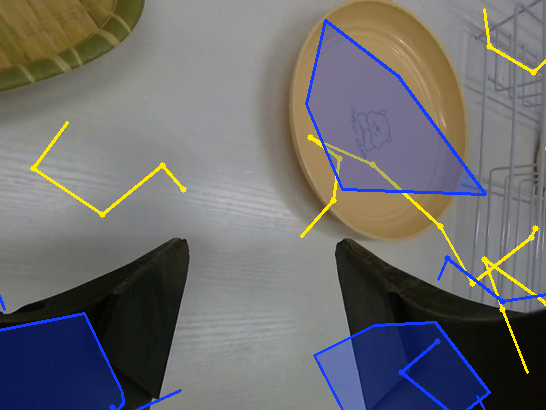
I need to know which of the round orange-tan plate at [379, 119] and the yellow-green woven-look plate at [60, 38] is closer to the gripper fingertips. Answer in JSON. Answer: {"estimate": "yellow-green woven-look plate"}
